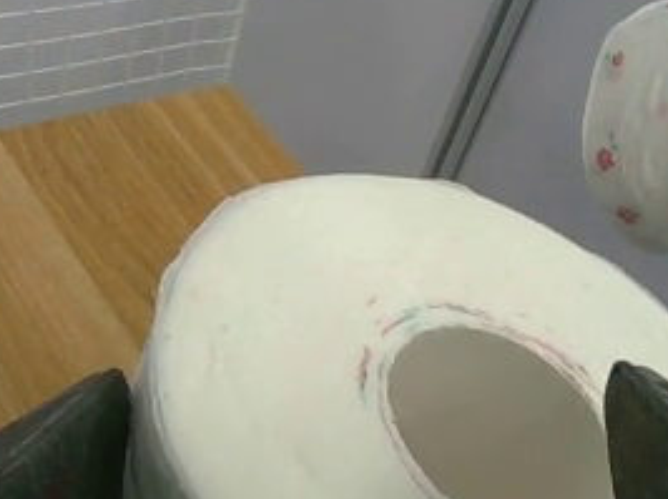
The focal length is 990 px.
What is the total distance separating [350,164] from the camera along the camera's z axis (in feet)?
2.997

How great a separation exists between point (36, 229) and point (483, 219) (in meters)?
0.184

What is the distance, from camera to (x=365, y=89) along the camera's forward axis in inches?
33.26

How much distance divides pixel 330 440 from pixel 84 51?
0.507m

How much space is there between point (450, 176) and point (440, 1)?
0.235 meters

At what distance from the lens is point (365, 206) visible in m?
0.172

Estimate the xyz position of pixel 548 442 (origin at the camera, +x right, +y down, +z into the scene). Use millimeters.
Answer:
(36, 32, 161)

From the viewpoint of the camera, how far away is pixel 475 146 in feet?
3.275

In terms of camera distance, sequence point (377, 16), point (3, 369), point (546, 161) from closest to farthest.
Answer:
1. point (3, 369)
2. point (377, 16)
3. point (546, 161)

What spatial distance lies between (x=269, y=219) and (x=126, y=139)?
211mm

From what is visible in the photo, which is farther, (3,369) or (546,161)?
(546,161)

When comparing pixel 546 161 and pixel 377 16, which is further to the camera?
pixel 546 161

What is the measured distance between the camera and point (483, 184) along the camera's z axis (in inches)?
39.65

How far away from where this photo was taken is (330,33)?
0.760 meters

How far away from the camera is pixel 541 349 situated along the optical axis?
161 millimetres

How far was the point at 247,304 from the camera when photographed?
148 millimetres

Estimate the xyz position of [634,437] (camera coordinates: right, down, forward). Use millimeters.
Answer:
(40, 25, 129)

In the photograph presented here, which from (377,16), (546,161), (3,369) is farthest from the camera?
(546,161)

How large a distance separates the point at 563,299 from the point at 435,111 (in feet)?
2.619

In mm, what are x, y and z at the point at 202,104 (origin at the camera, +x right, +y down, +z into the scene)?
(-51, -57, 387)

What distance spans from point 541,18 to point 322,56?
0.235 m

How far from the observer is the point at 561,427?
0.524 feet
